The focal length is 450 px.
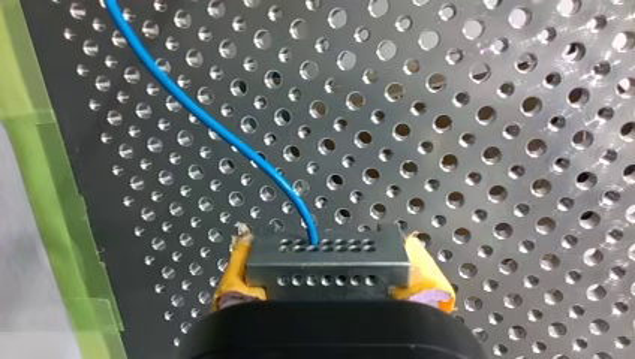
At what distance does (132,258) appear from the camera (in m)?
0.29

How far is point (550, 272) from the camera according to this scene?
0.765ft

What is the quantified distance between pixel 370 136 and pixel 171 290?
163 millimetres

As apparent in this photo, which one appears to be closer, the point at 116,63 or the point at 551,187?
the point at 551,187

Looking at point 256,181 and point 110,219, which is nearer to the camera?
point 256,181

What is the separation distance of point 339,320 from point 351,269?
0.091 ft

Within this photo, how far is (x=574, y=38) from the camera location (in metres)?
0.20

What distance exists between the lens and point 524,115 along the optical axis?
21.4 centimetres

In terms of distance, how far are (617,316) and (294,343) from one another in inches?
8.86

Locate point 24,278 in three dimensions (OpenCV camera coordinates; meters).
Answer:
(-0.210, 0.062, 0.323)

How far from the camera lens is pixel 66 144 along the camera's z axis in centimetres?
27.6

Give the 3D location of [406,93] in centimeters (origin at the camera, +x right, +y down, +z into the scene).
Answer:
(4.3, -4.9, 22.3)

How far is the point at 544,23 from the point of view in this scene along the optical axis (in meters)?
0.20

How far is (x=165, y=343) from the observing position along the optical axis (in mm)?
306

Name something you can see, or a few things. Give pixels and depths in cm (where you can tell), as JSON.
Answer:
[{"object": "blue cable", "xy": [247, 154]}, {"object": "grey connector", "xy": [330, 259]}, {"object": "perforated table", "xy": [485, 112], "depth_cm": 22.0}]

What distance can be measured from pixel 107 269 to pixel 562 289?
0.27 meters

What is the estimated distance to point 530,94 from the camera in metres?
0.21

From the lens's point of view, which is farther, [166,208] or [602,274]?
[166,208]
